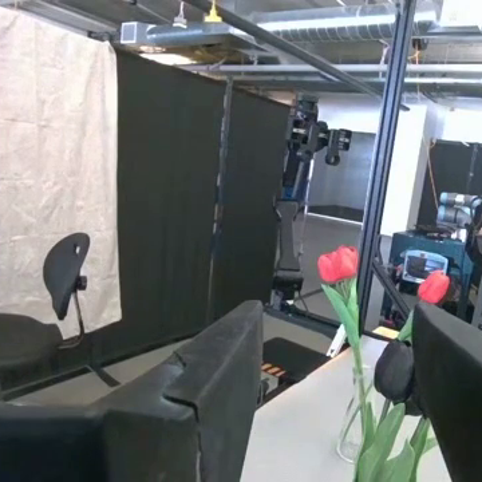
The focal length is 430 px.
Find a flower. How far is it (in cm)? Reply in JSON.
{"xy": [339, 261], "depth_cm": 65.5}
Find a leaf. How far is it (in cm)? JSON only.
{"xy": [371, 461], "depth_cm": 34.1}
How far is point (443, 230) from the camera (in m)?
3.07
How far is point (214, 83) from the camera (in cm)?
272.2
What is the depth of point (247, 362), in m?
0.08
